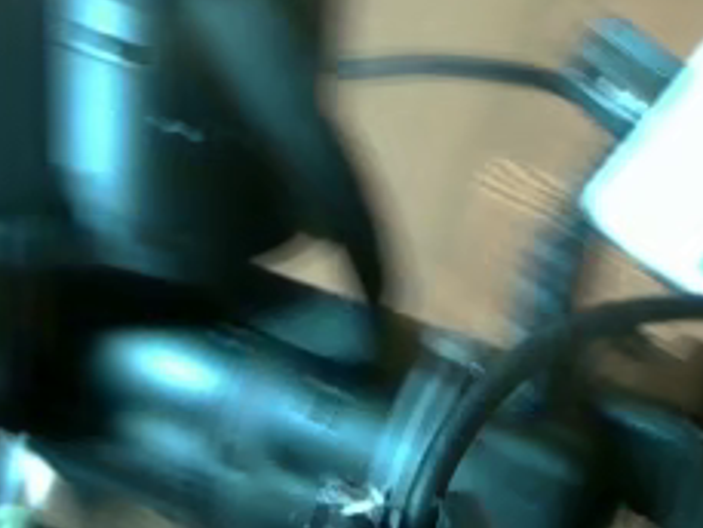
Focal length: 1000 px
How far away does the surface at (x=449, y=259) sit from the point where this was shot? About 88.7 cm.
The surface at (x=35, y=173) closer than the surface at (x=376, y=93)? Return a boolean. True
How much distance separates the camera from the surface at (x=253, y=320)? About 20.3 cm.
